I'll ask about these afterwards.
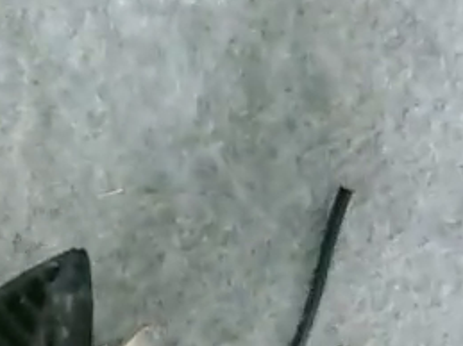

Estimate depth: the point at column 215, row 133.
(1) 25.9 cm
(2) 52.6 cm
(1)
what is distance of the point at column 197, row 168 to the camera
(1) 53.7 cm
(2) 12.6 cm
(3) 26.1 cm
(3)
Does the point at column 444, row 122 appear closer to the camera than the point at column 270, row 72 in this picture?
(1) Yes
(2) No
(2)
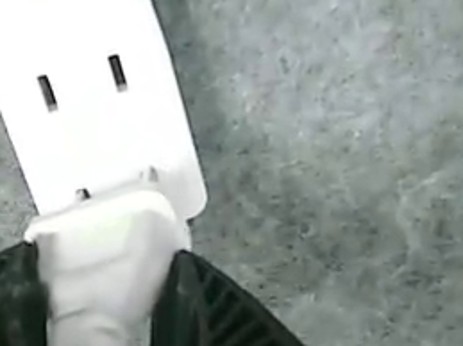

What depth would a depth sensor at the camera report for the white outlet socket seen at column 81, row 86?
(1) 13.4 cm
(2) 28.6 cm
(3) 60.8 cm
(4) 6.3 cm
(1)
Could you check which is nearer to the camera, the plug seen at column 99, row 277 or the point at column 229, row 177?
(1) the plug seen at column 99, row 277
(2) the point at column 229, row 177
(1)
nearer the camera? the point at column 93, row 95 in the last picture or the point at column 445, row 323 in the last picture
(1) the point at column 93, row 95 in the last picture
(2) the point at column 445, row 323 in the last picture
(1)
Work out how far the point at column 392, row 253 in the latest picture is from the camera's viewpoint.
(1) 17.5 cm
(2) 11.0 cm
(1)
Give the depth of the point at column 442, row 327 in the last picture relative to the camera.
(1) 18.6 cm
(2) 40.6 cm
(1)
